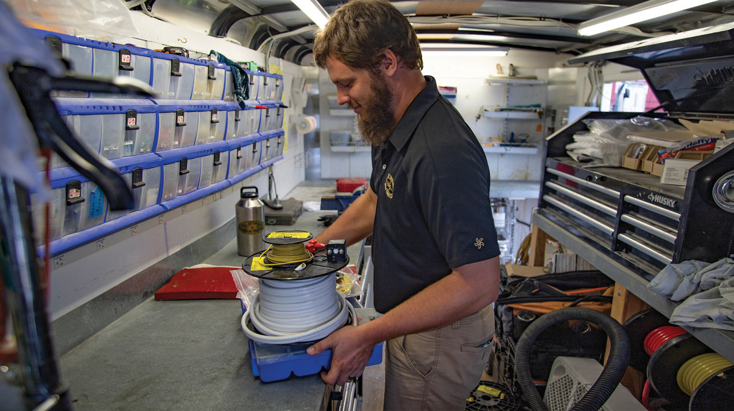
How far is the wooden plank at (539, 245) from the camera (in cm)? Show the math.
Opposite edges: (534, 224), (531, 266)
True span ≈ 38.8 cm
Span in the image = sqrt((534 - 531)^2 + (266 - 224)^2) = 42 px
Focal length ≈ 440 px
Distance = focal length * true span / span in the image = 440 * 38.8 / 42 = 406.5 cm
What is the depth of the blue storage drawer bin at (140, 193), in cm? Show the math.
Opposite edges: (123, 157), (123, 215)
True span ≈ 24.1 cm
Span in the image = 215 - 157 = 58 px
Distance = focal length * true span / span in the image = 440 * 24.1 / 58 = 182.8 cm
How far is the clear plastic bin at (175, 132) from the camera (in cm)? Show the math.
Opposite edges: (158, 130), (197, 130)
True span ≈ 17.8 cm
Span in the image = 197 - 158 = 39 px
Distance = focal length * true span / span in the image = 440 * 17.8 / 39 = 200.8 cm
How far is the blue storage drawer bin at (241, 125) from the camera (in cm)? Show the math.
Opposite edges: (247, 104), (247, 135)
True span ≈ 19.5 cm
Span in the image = 135 - 104 = 31 px
Distance = focal length * true span / span in the image = 440 * 19.5 / 31 = 276.8 cm
